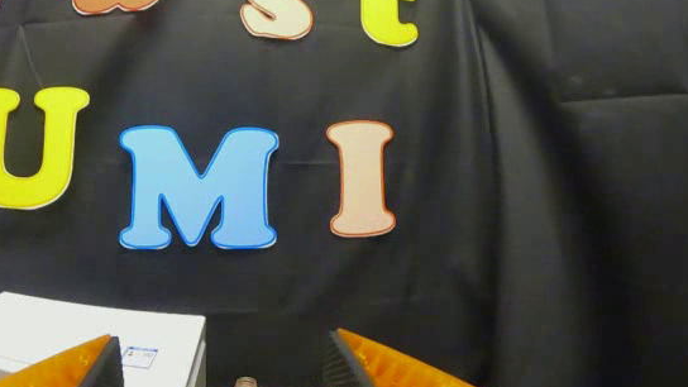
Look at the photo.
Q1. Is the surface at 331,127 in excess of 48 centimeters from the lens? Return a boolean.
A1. true

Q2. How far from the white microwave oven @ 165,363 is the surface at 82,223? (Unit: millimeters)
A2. ~471 millimeters

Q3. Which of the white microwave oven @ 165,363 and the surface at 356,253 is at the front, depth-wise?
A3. the white microwave oven @ 165,363

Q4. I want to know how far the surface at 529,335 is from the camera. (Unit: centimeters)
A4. ~80.9 centimeters

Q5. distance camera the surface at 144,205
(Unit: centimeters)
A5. ~78.8 centimeters

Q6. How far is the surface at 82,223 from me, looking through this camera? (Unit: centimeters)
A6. ~73.6 centimeters

